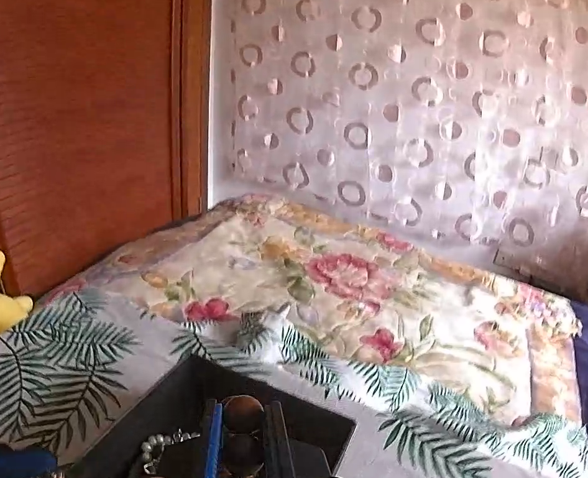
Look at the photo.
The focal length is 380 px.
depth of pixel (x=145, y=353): 33 cm.
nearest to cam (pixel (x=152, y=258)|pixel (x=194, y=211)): Pixel (x=152, y=258).
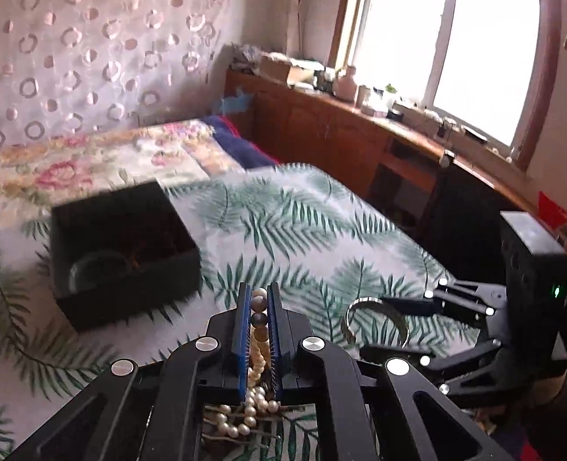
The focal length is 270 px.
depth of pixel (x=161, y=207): 27 cm.
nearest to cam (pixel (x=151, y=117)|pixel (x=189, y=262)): Pixel (x=189, y=262).
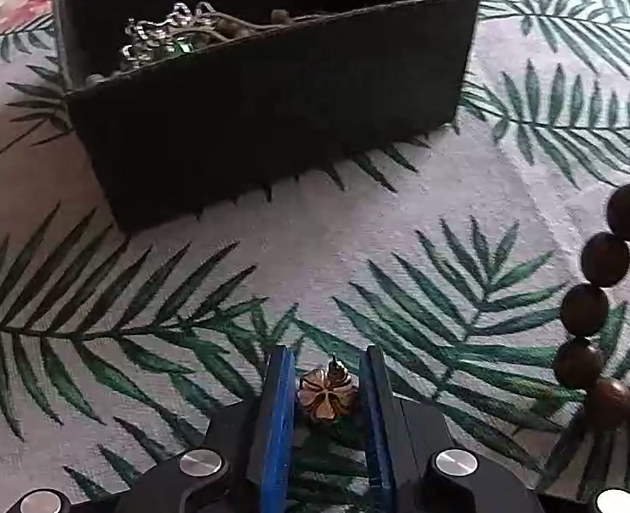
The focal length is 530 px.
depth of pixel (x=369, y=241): 16 cm.
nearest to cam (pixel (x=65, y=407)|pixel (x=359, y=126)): Pixel (x=65, y=407).
